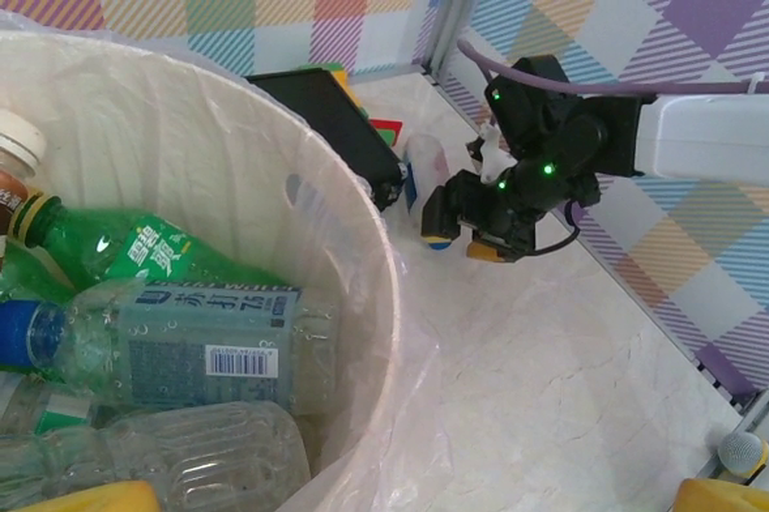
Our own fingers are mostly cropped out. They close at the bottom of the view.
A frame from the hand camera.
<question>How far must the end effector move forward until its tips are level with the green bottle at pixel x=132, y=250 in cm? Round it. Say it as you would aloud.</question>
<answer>twenty centimetres</answer>
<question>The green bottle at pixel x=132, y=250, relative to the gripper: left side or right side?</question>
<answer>left</answer>
